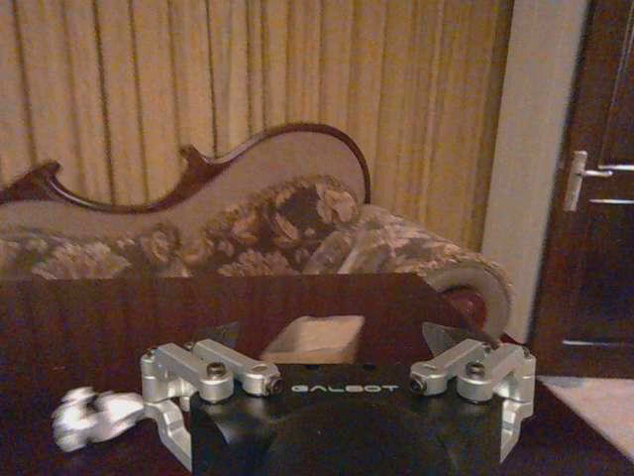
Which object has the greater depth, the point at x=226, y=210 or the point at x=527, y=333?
point at x=527, y=333

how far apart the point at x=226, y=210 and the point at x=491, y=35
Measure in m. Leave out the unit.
1.90

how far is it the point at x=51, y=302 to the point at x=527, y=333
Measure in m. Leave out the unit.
1.88

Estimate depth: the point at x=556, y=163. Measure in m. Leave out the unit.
1.59

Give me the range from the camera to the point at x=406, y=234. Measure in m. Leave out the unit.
1.26

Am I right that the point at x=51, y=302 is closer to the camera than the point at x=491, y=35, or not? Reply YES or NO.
YES

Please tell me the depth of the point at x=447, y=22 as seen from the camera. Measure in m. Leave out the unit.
2.18

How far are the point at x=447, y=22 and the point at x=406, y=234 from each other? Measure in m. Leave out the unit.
1.59

